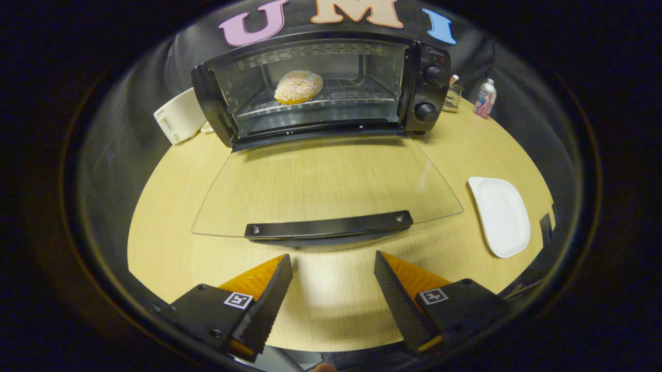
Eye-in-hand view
Query: In this picture, how far from the camera is the spot at pixel (310, 78) (meters)?
Result: about 0.164 m
Query: In this picture, how far from the camera is the spot at pixel (348, 311) (meters)?
Result: about 0.111 m
Query: In this picture, how far from the camera is the spot at pixel (295, 292) (meters)?
Result: about 0.123 m
Query: In this picture, how far from the camera is the spot at pixel (189, 194) (meters)?
Result: about 0.195 m
Query: In this picture, how far from the camera is the spot at pixel (440, 148) (meters)?
Result: about 0.242 m
